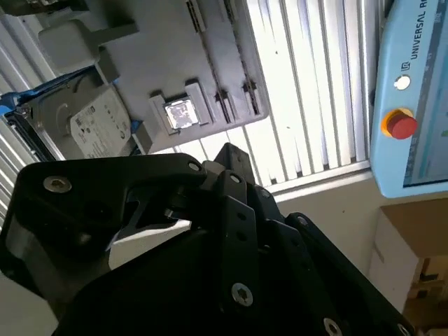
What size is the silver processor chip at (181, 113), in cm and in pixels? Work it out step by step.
Physical span ≈ 3.5 cm
Edge pixels: (177, 100), (186, 127)
Span in the image = √((186 − 177)² + (127 − 100)²) = 28 px
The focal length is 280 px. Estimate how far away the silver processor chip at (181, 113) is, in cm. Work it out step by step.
Distance = focal length × physical span / span in the image = 280 × 3.5 / 28 = 35.0 cm
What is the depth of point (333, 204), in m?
1.380
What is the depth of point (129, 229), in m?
0.091
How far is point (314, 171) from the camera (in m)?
0.412
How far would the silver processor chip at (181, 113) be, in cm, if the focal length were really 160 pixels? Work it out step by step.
Distance = focal length × physical span / span in the image = 160 × 3.5 / 28 = 20.0 cm
